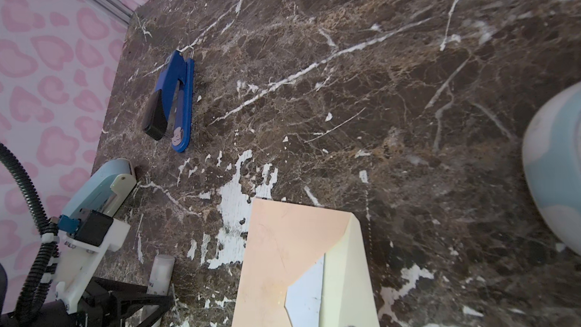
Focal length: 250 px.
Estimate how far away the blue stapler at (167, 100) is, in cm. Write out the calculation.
Real size ≈ 6.1 cm
Endpoints: (150, 99), (192, 102)
Size in the image = √((192 − 150)² + (102 − 99)²) = 42 px
Depth = focal length × real size ÷ size in the image = 250 × 6.1 ÷ 42 = 36.3 cm
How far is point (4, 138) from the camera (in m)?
0.533
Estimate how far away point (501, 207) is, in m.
0.163
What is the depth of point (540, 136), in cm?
13.8
